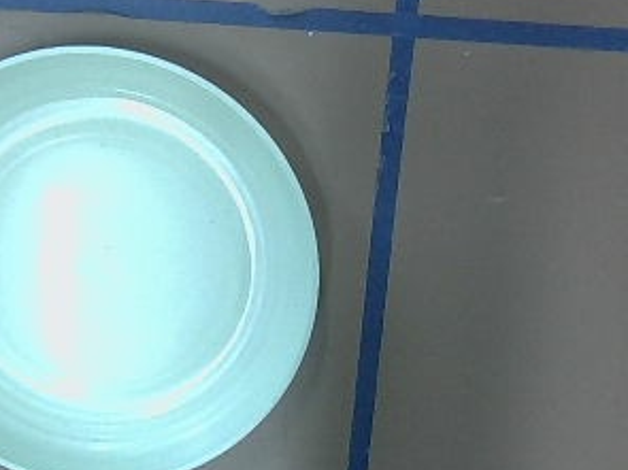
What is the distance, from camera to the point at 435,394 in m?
0.475

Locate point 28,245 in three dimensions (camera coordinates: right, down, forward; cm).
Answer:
(-12.8, 0.5, 44.1)

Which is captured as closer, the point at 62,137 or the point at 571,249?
the point at 62,137

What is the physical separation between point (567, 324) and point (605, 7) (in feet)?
0.469

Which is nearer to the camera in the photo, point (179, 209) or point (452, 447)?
point (179, 209)

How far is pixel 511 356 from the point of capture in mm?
472

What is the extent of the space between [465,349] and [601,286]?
0.068m

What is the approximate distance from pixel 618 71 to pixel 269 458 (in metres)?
0.238

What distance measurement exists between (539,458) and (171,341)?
187mm

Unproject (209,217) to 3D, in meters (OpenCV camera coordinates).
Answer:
(-0.047, -0.008, 0.442)

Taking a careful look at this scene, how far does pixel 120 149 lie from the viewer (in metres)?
0.433

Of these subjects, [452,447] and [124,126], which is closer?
[124,126]

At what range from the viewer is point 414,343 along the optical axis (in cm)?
46.8

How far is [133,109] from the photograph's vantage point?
426 mm

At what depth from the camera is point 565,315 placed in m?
0.469

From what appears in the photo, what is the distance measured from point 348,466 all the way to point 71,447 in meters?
0.133

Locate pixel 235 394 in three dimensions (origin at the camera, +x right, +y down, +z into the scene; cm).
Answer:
(-3.6, 7.3, 45.1)

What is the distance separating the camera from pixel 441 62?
0.441 m

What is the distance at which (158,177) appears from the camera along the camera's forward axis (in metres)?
0.437

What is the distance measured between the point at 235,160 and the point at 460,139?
0.332 feet

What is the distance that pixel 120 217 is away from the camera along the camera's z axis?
1.446 ft
